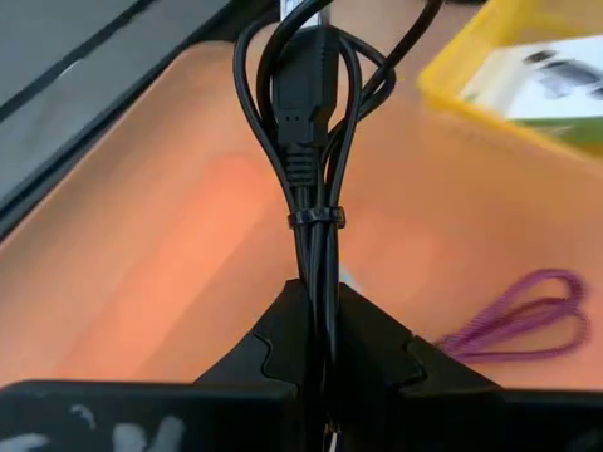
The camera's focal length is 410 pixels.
Could you work out the distance between the point at (578, 269) and the point at (577, 212) in m? Return JSON. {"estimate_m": 0.04}
What's the camera depth reading for the point at (152, 155) in m? Return JSON. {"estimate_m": 0.21}
How far does the camera sit from the point at (101, 269) in m? Return JSON. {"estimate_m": 0.19}
Which lies at a shorter distance from the camera: the point at (578, 269) or the point at (123, 121)? Return JSON. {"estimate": "point at (123, 121)"}
How far is the point at (132, 340) from where the picture was taken in m? Return JSON. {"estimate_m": 0.18}
What's the camera depth reading for the point at (577, 212) in m? Return JSON. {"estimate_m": 0.20}
